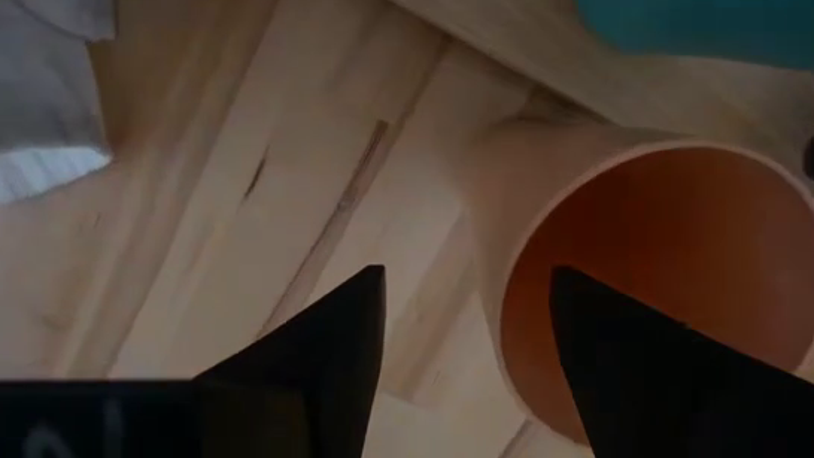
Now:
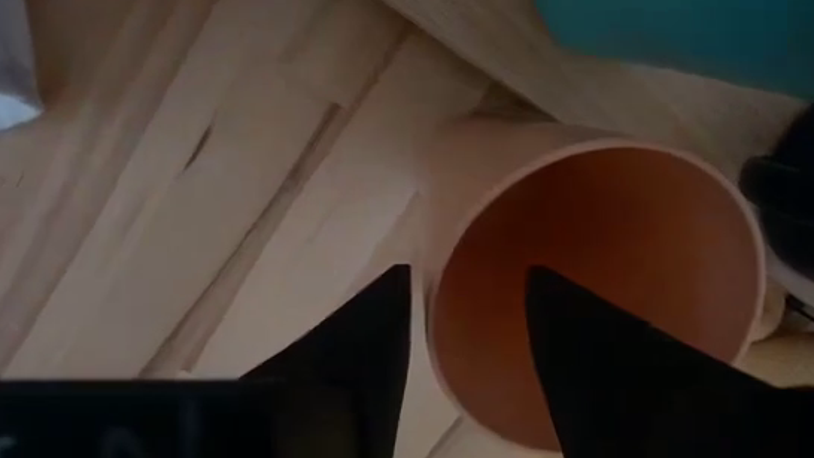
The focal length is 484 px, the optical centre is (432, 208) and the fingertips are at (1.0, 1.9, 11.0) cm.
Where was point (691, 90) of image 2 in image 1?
[744, 77]
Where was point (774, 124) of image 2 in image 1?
out of view
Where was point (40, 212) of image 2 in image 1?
[117, 251]
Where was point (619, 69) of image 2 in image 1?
[667, 61]
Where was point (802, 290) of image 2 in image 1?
out of view
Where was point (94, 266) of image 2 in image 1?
[169, 295]
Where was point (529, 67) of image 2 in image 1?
[575, 68]
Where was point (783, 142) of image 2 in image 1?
out of view
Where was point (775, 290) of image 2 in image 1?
out of view
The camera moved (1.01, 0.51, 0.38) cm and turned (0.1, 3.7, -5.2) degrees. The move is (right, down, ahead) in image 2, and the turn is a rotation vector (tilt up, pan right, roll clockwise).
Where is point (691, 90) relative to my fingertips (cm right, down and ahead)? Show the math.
Same point in image 1: (744, 77)
Lens distortion: small
Without the rotation = (744, 77) rotated by (-0.1, -3.7, 5.2) degrees = (711, 109)
Parallax in x = 711 − 691 = 20 px
Pixels from centre = 711 − 432 = 279 px
Depth = (focal length × move right − pixels from centre × move ahead) / parallax = (484 × 1.01 − 279 × 0.38) / 20 = (488.84 − 106.02) / 20 = 382.82 / 20 = 19.1 cm
Right of the camera = (x − centre x) × depth / focal length = (691 − 432) × 19.1 / 484 = 10.2 cm
Down from the camera = (y − centre y) × depth / focal length = (90 − 208) × 19.1 / 484 = -4.7 cm
Offset = (right, down, depth) − fingertips = (10.2, -4.7, 19.1) − (1.0, 1.9, 11.0) = (9.2, -6.6, 8.1) cm
Between the fingers? no
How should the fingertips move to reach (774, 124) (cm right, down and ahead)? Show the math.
Same point in image 1: out of view, so can't triangulate
Depth ≈ 19.4 cm
Right of the camera ≈ 13.9 cm
Down from the camera ≈ -3.4 cm
Offset = (right, down, depth) − fingertips = (13.9, -3.4, 19.4) − (1.0, 1.9, 11.0) = (12.9, -5.3, 8.4) cm
Between the fingers? no
